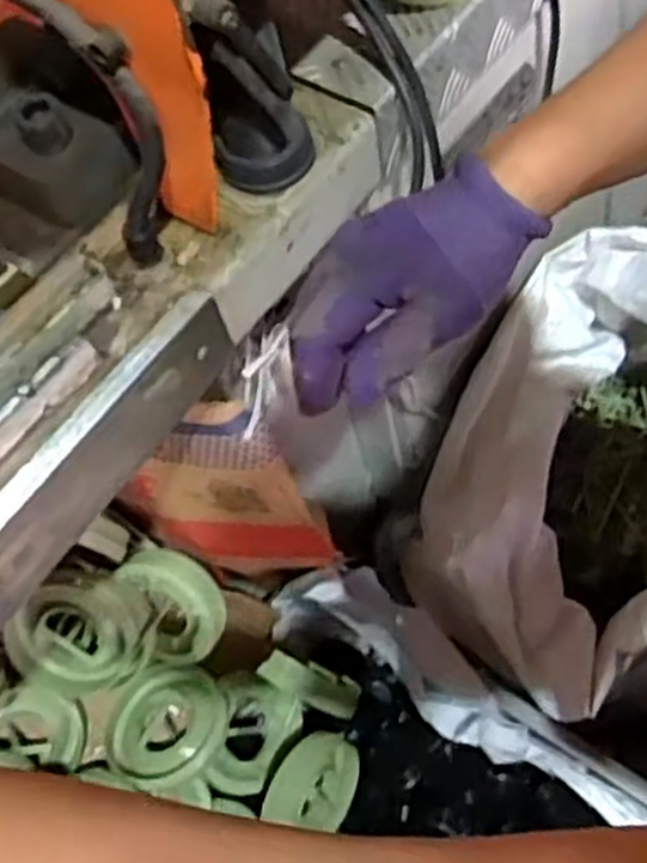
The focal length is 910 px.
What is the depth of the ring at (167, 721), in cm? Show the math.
Endpoints: (154, 667), (154, 789)
True span: about 13.5 cm
Apparent span = 789 - 667 = 122 px
Distance = focal length * true span / apparent span = 910 * 13.5 / 122 = 100.7 cm
